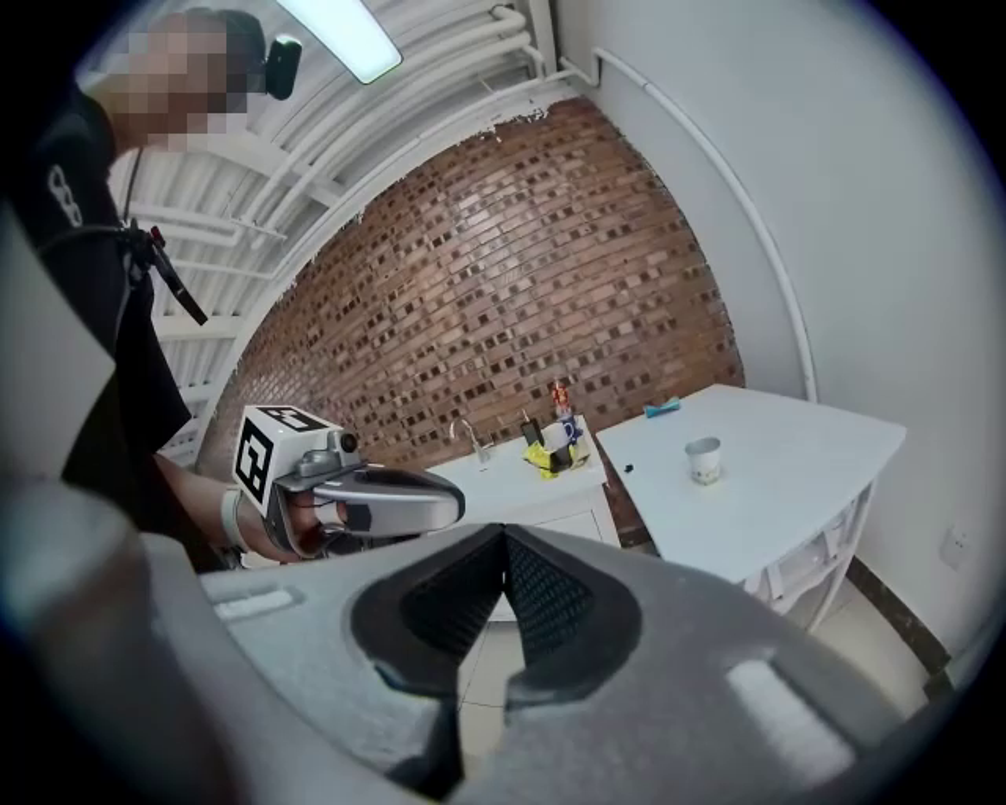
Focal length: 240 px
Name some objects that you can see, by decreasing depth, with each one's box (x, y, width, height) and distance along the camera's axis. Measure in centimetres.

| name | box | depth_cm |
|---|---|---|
| yellow cloth | [523, 442, 55, 38] | 86.5 |
| small black object | [550, 445, 22, 27] | 80.7 |
| white paper cup | [685, 437, 36, 49] | 37.4 |

